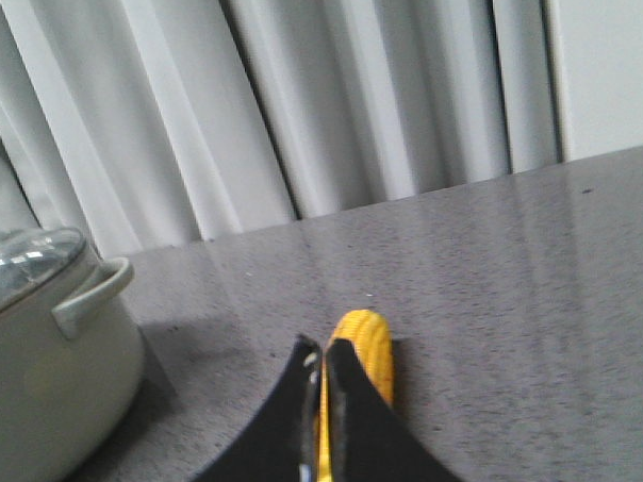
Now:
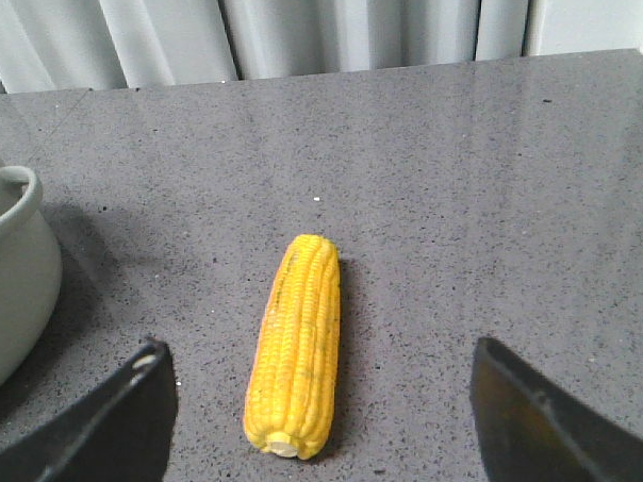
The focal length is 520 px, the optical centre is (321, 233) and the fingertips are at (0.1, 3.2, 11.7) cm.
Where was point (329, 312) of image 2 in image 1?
[379, 369]
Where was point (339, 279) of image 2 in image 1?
[390, 347]
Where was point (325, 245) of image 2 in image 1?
[374, 317]
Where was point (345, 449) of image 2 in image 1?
out of view
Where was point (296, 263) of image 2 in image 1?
[346, 330]
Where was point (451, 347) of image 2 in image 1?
[514, 402]
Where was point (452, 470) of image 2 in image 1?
out of view
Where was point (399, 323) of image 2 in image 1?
[457, 387]
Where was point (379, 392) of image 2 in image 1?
[440, 451]
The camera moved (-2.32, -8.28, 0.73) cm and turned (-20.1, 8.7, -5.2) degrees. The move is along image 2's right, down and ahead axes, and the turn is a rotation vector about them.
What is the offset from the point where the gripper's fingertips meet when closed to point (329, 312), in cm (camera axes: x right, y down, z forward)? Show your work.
In image 1: (379, 369)
Lens distortion: small
Corrected for the turn = (379, 369) rotated by (20.1, -8.7, 5.2) degrees = (295, 184)
Parallax in y = 184 - 312 = -128 px
Pixels from centre = 184 - 233 = -49 px
Depth = (focal length × move down - pixels from centre × move ahead) / parallax = (520 × (-8.28) - (-49) × 0.73) / (-128) = (-4305.6 - (-35.77)) / (-128) = -4269.83 / (-128) = 33.4 cm
Right of the camera = (x - centre x) × depth / focal length = (329 - 321) × 33.4 / 520 = 0.5 cm
Down from the camera = (y - centre y) × depth / focal length = (312 - 233) × 33.4 / 520 = 5.1 cm
From the fingertips = (right, down, depth) - fingertips = (0.5, 5.1, 33.4) - (0.1, 3.2, 11.7) = (0.4, 1.9, 21.7) cm
If I closed now, would that point be between the fingertips? no
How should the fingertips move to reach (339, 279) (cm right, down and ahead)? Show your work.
In image 1: (390, 347)
Lens distortion: small
Corrected for the turn = (390, 347) rotated by (20.1, -8.7, 5.2) degrees = (307, 164)
Parallax in y = 164 - 279 = -115 px
Pixels from centre = 164 - 233 = -69 px
Depth = (focal length × move down - pixels from centre × move ahead) / parallax = (520 × (-8.28) - (-69) × 0.73) / (-115) = (-4305.6 - (-50.37)) / (-115) = -4255.23 / (-115) = 37.0 cm
Right of the camera = (x - centre x) × depth / focal length = (339 - 321) × 37.0 / 520 = 1.3 cm
Down from the camera = (y - centre y) × depth / focal length = (279 - 233) × 37.0 / 520 = 3.3 cm
From the fingertips = (right, down, depth) - fingertips = (1.3, 3.3, 37.0) - (0.1, 3.2, 11.7) = (1.2, 0.1, 25.3) cm
If I closed now, would that point be between the fingertips? no
